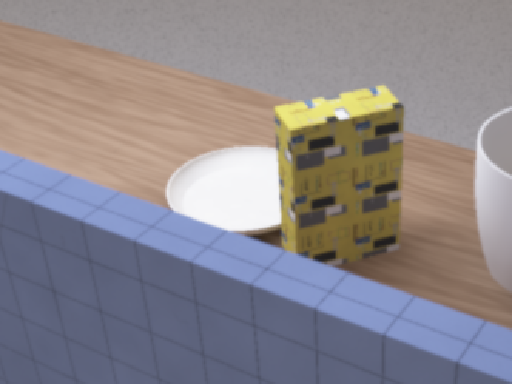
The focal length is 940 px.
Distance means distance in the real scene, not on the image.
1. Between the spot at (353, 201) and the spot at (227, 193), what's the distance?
8.2 inches
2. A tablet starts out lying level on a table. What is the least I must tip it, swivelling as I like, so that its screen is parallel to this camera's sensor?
57°
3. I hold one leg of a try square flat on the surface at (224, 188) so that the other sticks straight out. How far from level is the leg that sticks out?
90°
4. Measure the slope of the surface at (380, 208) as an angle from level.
90°
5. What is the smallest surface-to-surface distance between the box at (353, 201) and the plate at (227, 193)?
0.7 inches
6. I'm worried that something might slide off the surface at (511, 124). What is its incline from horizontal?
89°
